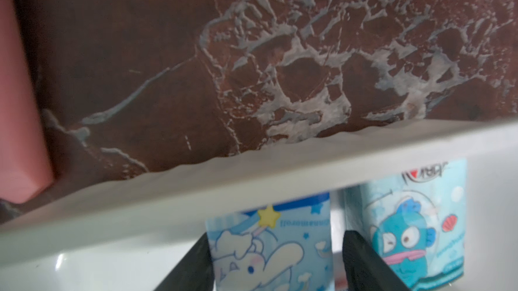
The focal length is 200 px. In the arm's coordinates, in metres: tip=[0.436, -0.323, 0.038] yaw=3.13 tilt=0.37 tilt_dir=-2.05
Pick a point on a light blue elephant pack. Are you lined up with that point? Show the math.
Light blue elephant pack: at (266, 269)
Going straight down, the gripper lands at: (280, 239)
Gap right in the picture ~ -0.008 m
Gap up in the picture ~ 0.002 m
Picture right, in the arm's axes = (cos(yaw), sin(yaw)) = (cos(3.13), sin(3.13)) = (-1.000, 0.012)
Picture up, in the arm's axes = (-sin(yaw), cos(yaw)) = (-0.012, -1.000)
Move = gap right * picture right + gap up * picture up = -0.008 * (-1.000, 0.012) + 0.002 * (-0.012, -1.000) = (0.008, -0.002) m
Goal = tip + move = (0.436, -0.323) + (0.008, -0.002) = (0.444, -0.325) m
Length of the move = sqrt(0.008**2 + (-0.002)**2) = 0.008 m
Lined up (within 0.02 m)? 0.008 < 0.02, so yes
